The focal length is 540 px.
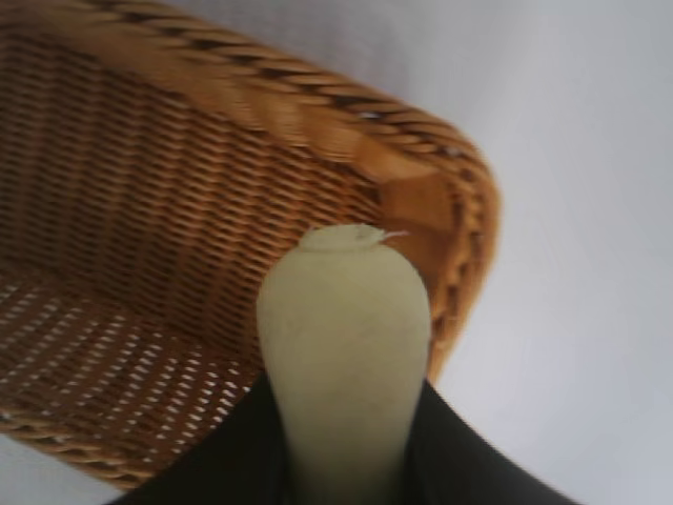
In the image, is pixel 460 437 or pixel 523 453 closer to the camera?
pixel 460 437

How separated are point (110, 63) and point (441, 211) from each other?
170 millimetres

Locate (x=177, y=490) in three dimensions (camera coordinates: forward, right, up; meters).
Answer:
(0.065, -0.019, -0.030)

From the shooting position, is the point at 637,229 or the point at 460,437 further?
the point at 637,229

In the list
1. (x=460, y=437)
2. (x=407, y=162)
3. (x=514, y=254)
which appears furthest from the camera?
(x=514, y=254)

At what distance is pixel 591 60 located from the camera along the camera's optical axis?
0.798ft

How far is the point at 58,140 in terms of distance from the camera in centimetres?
27.0

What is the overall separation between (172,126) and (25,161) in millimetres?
77

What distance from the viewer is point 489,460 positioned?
7.5 cm

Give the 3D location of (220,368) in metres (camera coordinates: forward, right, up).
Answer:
(0.284, -0.063, -0.067)

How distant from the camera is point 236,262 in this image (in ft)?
0.92

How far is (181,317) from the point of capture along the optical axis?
0.940 feet

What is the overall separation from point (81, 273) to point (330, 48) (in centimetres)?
17.3

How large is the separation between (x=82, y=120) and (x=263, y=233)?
0.10 m

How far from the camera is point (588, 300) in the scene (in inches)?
10.43

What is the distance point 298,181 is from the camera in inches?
10.60

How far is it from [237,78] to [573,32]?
0.15 m

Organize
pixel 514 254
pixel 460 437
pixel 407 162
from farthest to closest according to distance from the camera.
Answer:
pixel 514 254, pixel 407 162, pixel 460 437

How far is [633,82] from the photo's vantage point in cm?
24.4

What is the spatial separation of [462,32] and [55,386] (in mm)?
243

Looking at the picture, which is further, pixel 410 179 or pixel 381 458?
pixel 410 179

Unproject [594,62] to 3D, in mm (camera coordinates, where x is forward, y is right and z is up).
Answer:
(243, 114, 80)

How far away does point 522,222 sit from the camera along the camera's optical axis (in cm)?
25.9
